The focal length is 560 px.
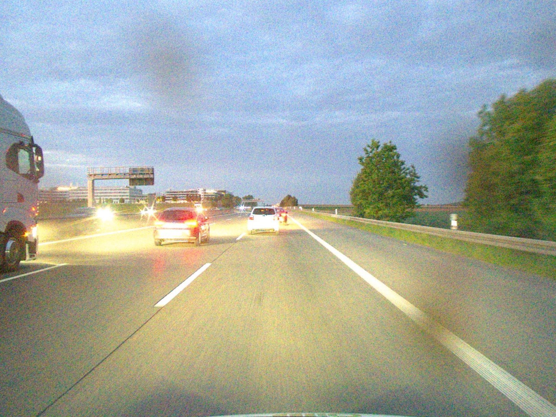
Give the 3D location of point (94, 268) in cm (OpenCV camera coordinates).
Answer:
(-456, 142, 1403)

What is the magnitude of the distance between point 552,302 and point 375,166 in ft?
148

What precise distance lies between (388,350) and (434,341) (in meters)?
0.71

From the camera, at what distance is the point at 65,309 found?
8.36 m

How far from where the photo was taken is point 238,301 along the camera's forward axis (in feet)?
30.3

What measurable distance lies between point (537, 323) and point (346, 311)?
8.53 ft

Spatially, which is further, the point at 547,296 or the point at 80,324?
the point at 547,296

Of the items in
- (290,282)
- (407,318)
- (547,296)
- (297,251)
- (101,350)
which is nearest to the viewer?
(101,350)

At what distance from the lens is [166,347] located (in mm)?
6198

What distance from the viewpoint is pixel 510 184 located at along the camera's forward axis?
20978 millimetres

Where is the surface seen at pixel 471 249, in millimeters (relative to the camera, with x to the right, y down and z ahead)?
(6230, 1260, 17997)

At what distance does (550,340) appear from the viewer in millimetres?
6556

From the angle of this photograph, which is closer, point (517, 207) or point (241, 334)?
point (241, 334)

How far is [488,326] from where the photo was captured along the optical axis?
7258 millimetres

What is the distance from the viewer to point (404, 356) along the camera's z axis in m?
5.89

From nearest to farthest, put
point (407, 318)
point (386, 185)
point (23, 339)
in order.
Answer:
point (23, 339) → point (407, 318) → point (386, 185)

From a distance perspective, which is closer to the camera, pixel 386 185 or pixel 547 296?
pixel 547 296

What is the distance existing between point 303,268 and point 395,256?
4.60 meters

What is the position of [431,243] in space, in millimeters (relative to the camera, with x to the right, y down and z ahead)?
(6144, 1323, 22320)

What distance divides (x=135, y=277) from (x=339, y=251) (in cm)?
882

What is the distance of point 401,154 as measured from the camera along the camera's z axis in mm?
54470

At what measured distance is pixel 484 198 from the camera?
21.7m

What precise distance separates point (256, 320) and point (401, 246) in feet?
49.9
